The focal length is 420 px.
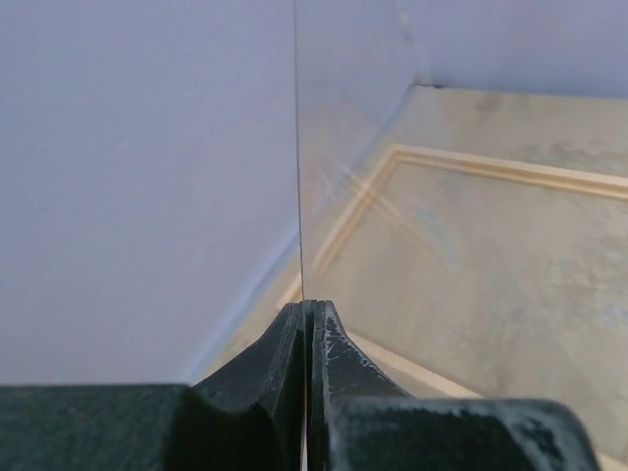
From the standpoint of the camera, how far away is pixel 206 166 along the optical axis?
1.837 ft

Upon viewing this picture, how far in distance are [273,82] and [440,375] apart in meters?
0.444

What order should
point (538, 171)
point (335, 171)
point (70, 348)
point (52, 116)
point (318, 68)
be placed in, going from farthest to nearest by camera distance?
point (335, 171) > point (318, 68) > point (538, 171) > point (70, 348) > point (52, 116)

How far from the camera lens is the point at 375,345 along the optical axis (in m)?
0.513

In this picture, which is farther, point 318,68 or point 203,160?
point 318,68

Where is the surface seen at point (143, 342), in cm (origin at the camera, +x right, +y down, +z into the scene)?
(-22.3, 14.1, 56.0)

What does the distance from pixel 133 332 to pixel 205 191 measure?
0.664 feet

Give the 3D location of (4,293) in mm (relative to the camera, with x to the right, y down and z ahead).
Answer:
(-311, 59, 434)

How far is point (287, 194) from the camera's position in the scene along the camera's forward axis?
676mm

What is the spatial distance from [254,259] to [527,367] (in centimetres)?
40.6

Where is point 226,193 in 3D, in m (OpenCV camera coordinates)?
(-0.121, -0.058, 0.593)

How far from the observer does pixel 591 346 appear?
415mm

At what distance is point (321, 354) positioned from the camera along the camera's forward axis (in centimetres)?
9.4

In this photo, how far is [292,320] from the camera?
0.120 meters

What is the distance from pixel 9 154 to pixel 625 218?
666mm

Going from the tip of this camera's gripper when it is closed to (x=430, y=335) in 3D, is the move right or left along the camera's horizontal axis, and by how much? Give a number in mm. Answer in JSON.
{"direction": "right", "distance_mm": 140}

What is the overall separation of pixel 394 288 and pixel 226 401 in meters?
0.502

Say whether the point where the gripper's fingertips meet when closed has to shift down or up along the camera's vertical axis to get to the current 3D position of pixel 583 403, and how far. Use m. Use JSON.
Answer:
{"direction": "down", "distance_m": 0.136}

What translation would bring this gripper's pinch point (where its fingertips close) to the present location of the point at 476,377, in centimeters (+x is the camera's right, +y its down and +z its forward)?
(17.6, 12.7, 29.6)

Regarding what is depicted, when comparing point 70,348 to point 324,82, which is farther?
point 324,82

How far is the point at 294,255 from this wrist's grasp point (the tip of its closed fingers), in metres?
0.522

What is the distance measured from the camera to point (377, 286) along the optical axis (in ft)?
1.861

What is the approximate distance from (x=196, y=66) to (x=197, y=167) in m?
0.122

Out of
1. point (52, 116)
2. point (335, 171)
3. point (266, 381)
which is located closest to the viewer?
point (266, 381)

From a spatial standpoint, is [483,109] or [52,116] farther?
[483,109]

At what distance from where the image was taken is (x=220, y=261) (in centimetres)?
61.5

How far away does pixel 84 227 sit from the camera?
47.2cm
